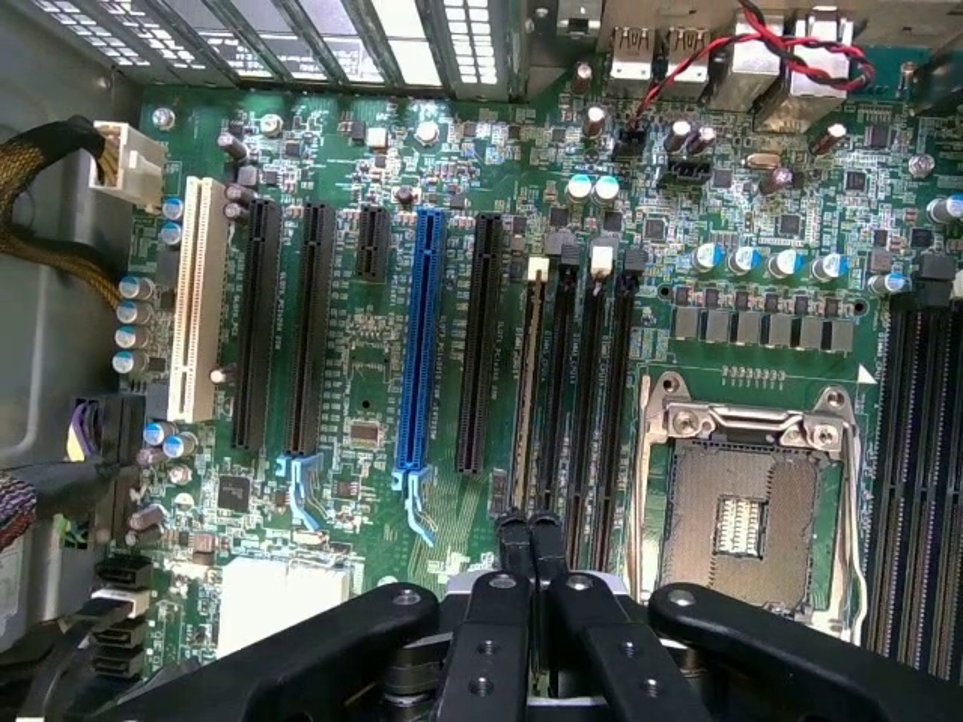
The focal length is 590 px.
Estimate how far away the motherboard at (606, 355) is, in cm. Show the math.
True span ≈ 27.3 cm
Endpoints: (126, 375), (885, 344)
Apparent span = √((885 − 126)² + (375 − 344)²) = 760 px
Depth = focal length × true span / apparent span = 590 × 27.3 / 760 = 21.2 cm
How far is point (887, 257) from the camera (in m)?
0.20
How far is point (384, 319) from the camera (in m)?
0.21
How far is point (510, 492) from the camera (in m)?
0.21
